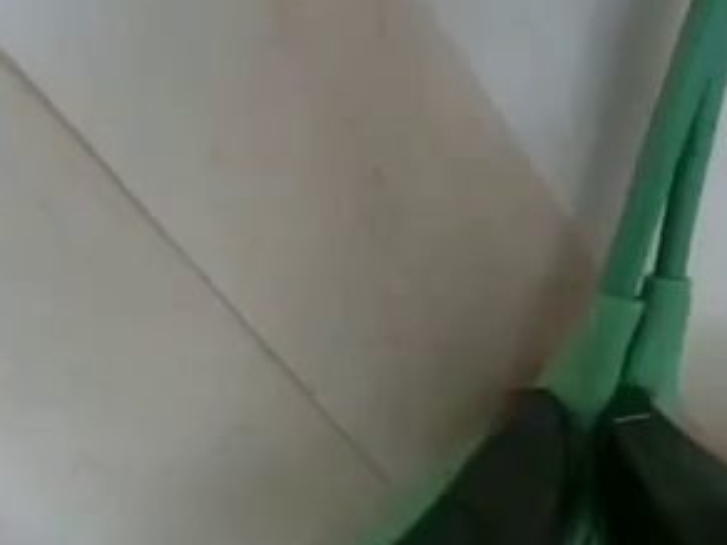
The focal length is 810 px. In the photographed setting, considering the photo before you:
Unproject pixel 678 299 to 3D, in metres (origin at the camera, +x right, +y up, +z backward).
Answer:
(0.044, -0.004, -0.106)

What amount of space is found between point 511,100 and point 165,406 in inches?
2.36

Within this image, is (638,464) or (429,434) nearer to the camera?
(638,464)

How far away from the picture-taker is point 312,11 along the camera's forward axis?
98mm

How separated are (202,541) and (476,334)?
0.157 ft

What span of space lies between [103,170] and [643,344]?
7.1 centimetres

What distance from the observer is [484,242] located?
10.7cm

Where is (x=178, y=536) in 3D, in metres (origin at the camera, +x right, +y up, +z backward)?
(-0.025, -0.036, -0.115)

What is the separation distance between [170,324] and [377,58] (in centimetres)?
4.2

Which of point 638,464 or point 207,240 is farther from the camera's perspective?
point 207,240

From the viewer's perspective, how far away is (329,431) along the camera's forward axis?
0.113m

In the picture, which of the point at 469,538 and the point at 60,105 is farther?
the point at 60,105

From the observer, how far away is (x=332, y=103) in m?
0.101

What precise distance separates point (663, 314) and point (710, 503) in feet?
0.139

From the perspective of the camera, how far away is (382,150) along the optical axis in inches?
4.04

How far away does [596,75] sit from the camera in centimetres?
10.2

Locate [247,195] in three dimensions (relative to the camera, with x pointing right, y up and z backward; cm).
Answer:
(-1.4, 0.9, -10.3)

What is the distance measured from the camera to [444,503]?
0.071 metres

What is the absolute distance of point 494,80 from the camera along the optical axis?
10.1 centimetres

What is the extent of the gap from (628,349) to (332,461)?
4.4 cm

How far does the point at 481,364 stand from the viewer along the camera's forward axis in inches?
4.40
